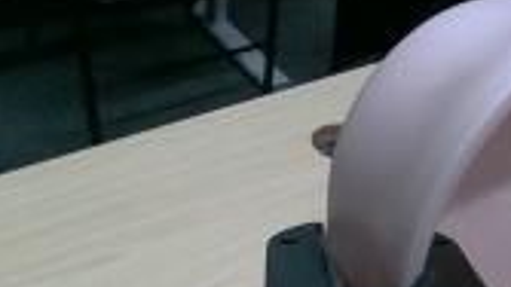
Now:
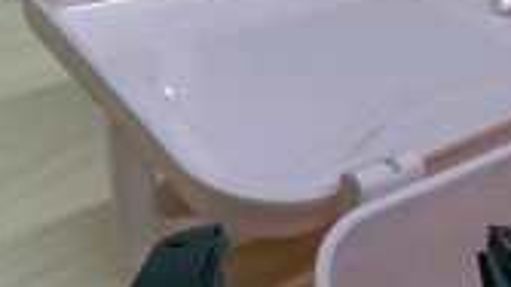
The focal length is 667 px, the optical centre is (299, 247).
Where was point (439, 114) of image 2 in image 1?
out of view
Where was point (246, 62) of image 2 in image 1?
out of view
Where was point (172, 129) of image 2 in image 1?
out of view
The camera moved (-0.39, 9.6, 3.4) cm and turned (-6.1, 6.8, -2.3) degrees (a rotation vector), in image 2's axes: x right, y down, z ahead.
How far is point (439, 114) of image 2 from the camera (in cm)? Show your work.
Same point in image 1: out of view, so can't triangulate
Depth by eye ≈ 20.6 cm
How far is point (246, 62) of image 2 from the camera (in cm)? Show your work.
Same point in image 1: out of view, so can't triangulate
Depth by eye ≈ 23.4 cm
